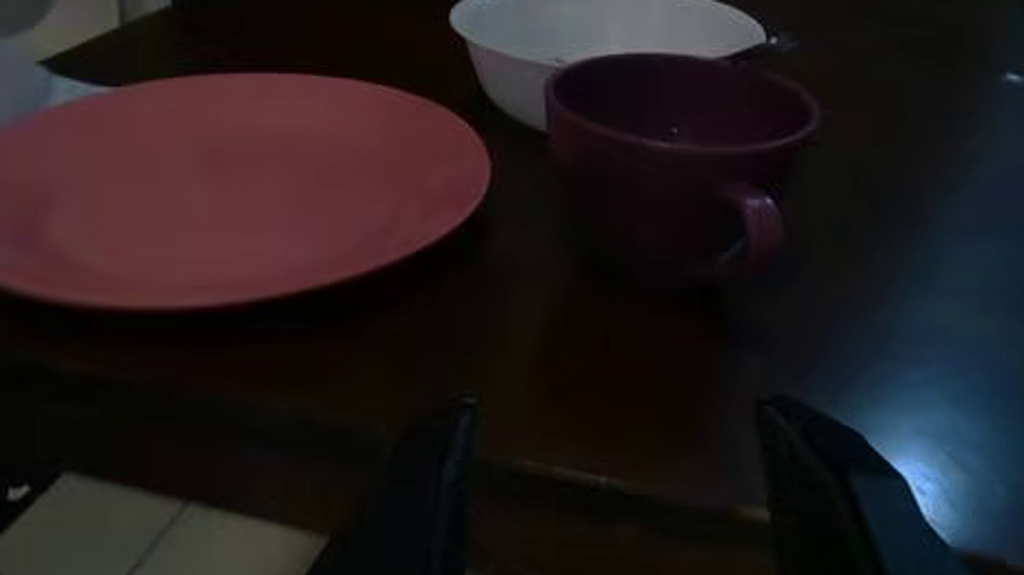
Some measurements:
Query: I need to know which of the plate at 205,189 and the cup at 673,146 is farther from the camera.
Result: The plate.
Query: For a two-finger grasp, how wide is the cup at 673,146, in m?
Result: ~0.078 meters.
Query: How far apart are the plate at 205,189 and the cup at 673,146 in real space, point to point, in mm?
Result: ~204 millimeters.
